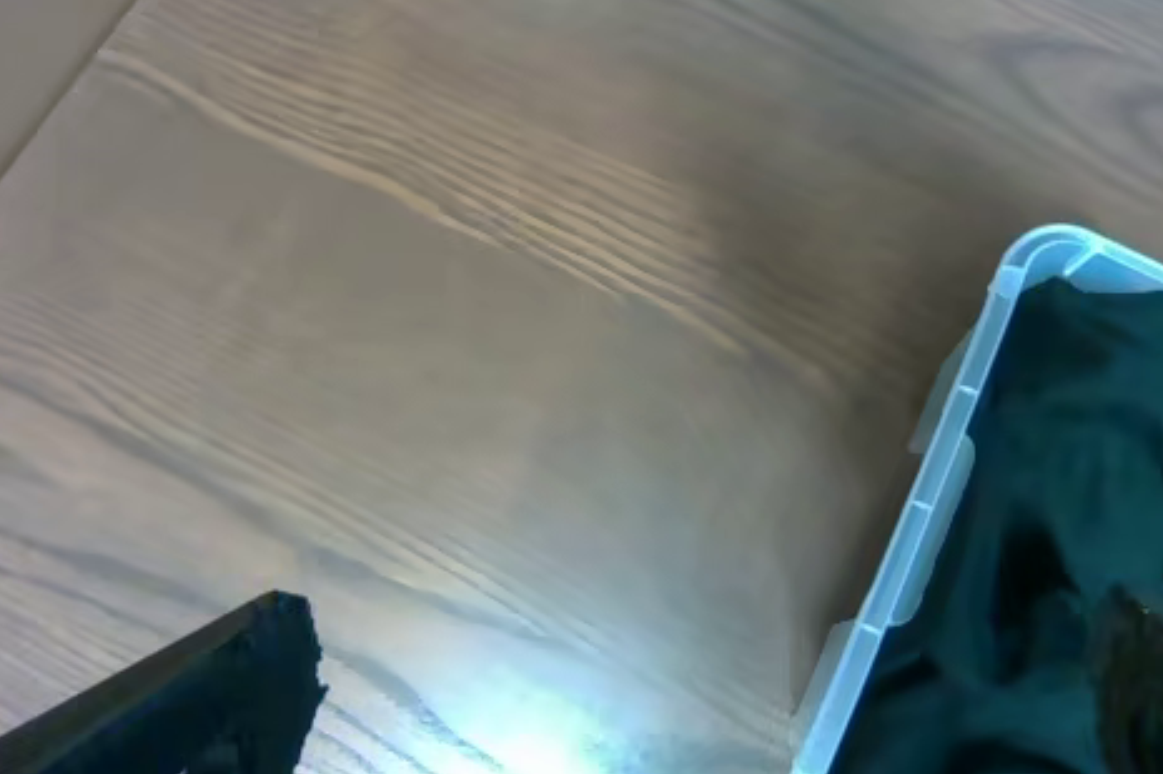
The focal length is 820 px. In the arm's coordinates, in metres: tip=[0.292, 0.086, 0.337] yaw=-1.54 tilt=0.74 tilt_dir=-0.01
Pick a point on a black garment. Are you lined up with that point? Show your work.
Black garment: at (1126, 489)
Where the gripper would land, going straight down: (653, 595)
Error right in the picture: about 0.199 m
Error up in the picture: about 0.045 m
Picture right, in the arm's axes = (cos(yaw), sin(yaw)) = (cos(-1.54), sin(-1.54)) = (0.031, -1.000)
Picture up, in the arm's axes = (-sin(yaw), cos(yaw)) = (1.000, 0.031)
Move = error right * picture right + error up * picture up = 0.199 * (0.031, -1.000) + 0.045 * (1.000, 0.031) = (0.051, -0.198) m
Target = tip + move = (0.292, 0.086) + (0.051, -0.198) = (0.343, -0.112) m
Distance to move = sqrt(0.051^2 + (-0.198)^2) = 0.204 m
Lined up (within 0.02 m)? 0.204 >= 0.02, so no
